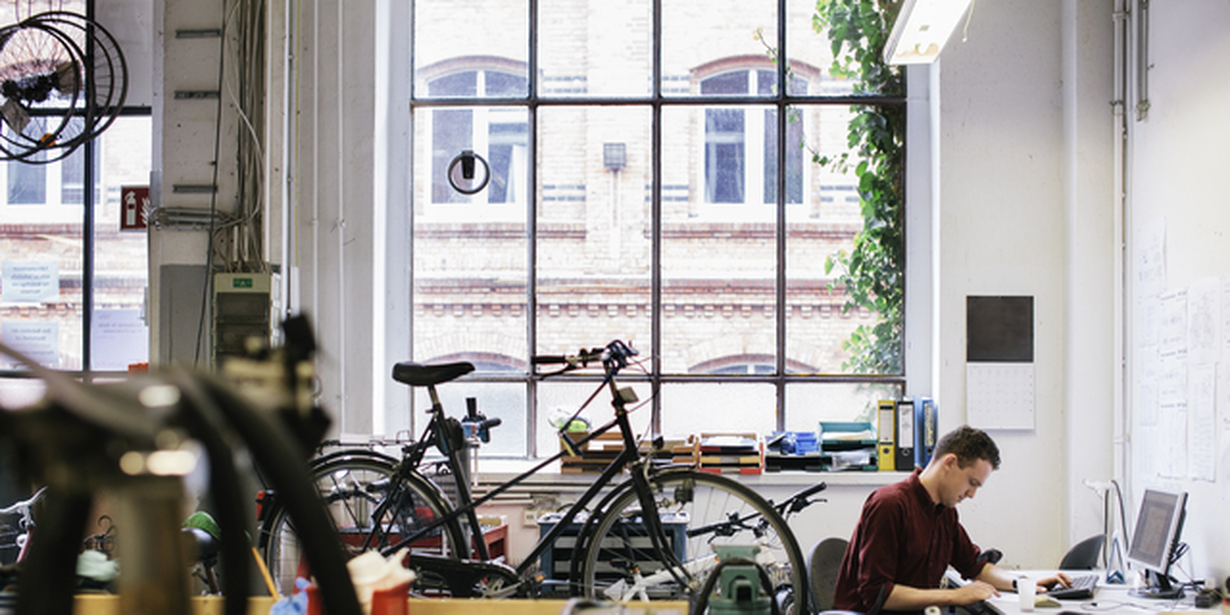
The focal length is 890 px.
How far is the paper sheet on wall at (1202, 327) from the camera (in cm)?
340.4
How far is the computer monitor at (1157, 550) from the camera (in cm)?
315.4
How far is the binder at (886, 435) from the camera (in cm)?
454.7
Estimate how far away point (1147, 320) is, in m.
3.947
